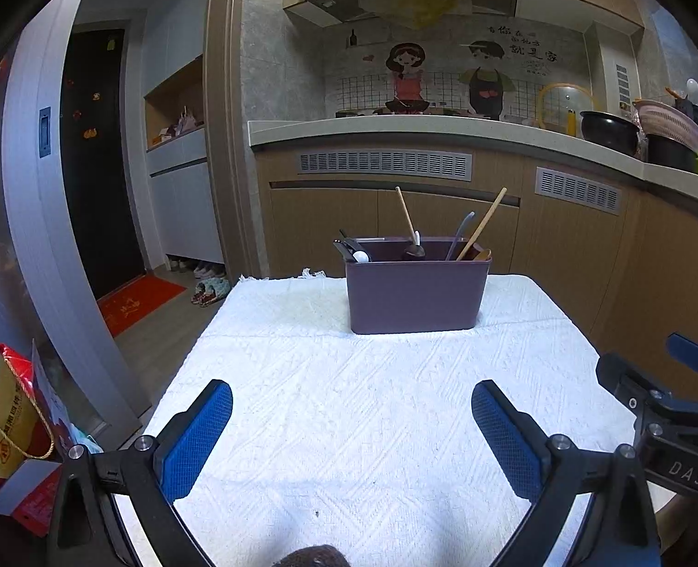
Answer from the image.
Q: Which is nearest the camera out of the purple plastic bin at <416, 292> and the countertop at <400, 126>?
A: The purple plastic bin.
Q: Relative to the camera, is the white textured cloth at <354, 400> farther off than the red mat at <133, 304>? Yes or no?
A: No.
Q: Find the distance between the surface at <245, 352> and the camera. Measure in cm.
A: Approximately 34.6cm.
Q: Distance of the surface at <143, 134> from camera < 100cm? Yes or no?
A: No.
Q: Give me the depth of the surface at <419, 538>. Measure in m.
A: Approximately 0.142m.
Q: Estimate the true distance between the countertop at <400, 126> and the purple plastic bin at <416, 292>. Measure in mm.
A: Approximately 603mm.
